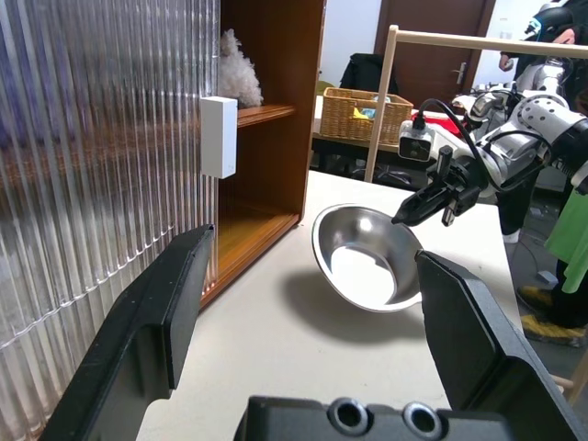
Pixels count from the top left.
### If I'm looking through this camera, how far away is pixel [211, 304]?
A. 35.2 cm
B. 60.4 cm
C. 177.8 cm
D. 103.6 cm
A

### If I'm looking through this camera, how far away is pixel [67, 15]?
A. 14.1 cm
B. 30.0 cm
A

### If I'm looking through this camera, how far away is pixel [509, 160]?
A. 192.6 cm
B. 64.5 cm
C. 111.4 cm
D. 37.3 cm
D

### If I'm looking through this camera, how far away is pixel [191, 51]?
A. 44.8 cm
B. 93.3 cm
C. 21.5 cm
C

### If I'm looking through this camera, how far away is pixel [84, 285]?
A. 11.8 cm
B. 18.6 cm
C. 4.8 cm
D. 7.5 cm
B

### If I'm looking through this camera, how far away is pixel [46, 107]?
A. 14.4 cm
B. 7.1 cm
A

